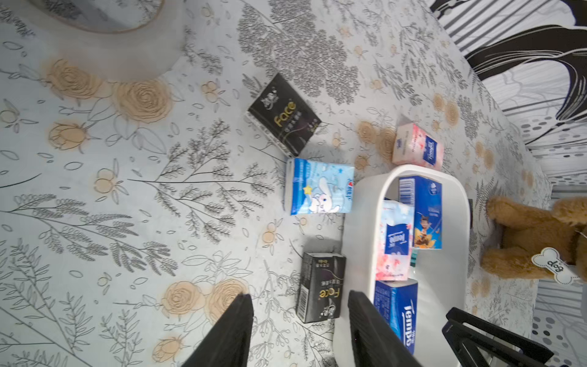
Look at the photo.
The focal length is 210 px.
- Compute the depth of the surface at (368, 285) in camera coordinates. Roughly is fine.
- 19 cm
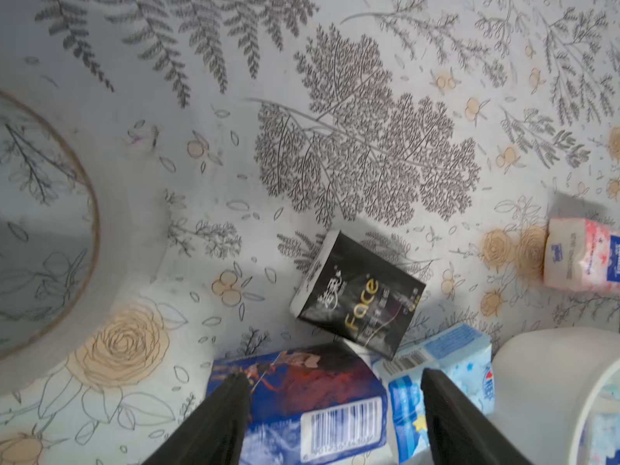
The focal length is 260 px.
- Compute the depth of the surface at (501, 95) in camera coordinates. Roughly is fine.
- 18 cm
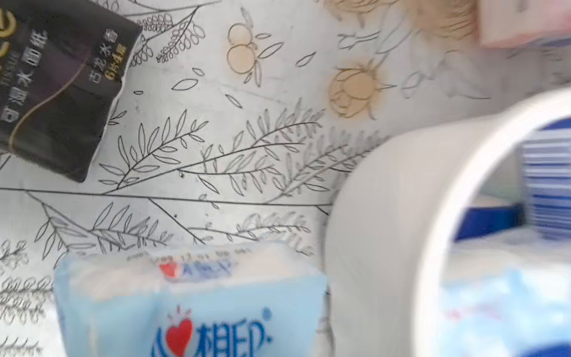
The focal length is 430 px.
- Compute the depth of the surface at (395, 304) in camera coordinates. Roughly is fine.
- 11 cm
